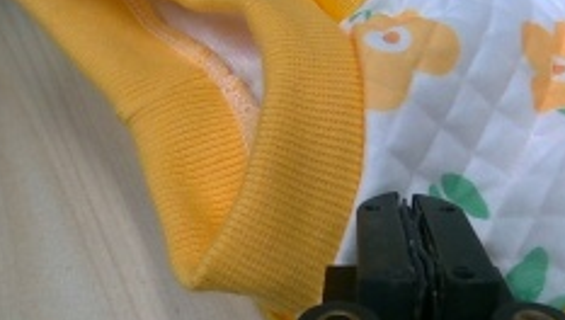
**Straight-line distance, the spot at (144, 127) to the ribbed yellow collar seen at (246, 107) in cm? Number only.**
1.9

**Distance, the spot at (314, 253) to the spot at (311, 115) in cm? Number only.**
2.4

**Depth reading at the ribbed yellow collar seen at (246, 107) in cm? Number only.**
10.2

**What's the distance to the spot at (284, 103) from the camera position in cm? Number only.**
9.1

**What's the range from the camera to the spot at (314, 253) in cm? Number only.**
9.2

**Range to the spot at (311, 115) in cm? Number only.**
9.2

